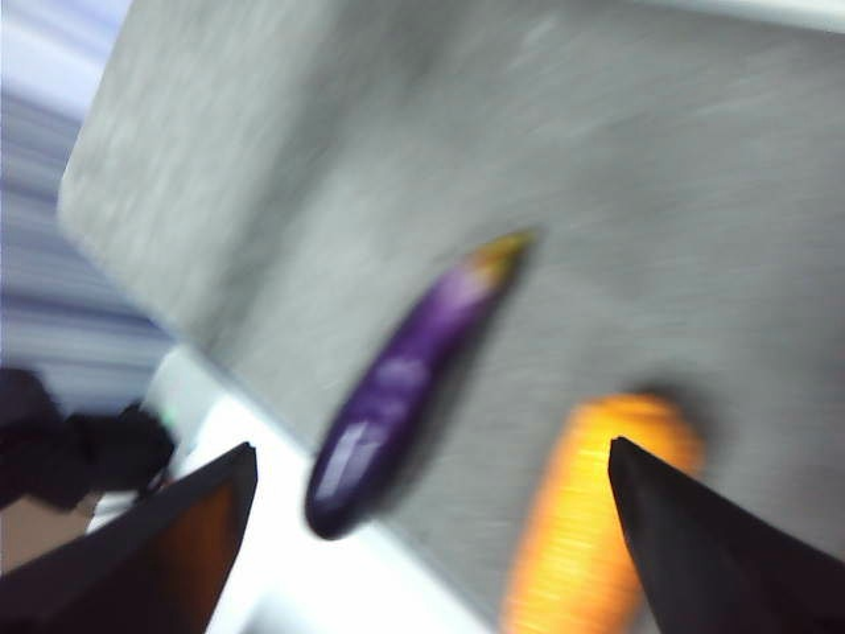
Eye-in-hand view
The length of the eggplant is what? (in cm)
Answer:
Maybe 18.1 centimeters.
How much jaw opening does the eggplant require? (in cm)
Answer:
3.8 centimeters or so.
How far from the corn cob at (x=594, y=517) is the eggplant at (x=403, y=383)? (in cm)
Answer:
That's roughly 11.5 centimeters.
